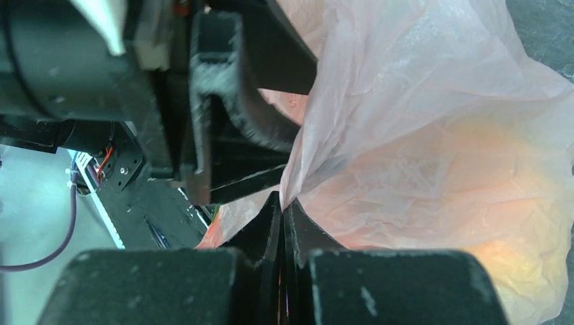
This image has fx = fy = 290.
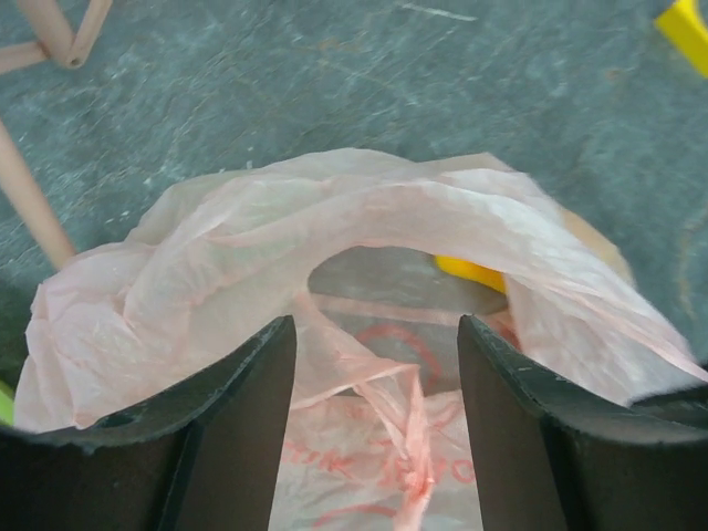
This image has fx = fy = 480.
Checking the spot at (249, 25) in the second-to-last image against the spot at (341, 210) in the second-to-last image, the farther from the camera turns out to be the spot at (341, 210) in the second-to-last image.
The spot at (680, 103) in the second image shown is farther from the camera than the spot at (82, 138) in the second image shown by 9.3 centimeters.
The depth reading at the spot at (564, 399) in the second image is 8.1 centimeters.
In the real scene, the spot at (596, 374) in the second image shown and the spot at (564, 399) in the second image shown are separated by 15.2 centimeters, point to point.
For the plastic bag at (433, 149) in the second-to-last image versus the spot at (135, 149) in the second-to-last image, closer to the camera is the plastic bag at (433, 149) in the second-to-last image.
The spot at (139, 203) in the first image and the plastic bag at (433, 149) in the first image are 35.5 centimeters apart.
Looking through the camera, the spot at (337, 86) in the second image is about 36.9 centimeters away.
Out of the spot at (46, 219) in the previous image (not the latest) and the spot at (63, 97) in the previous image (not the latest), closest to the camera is the spot at (63, 97) in the previous image (not the latest).
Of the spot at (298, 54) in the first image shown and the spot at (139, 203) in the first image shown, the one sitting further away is the spot at (139, 203) in the first image shown.
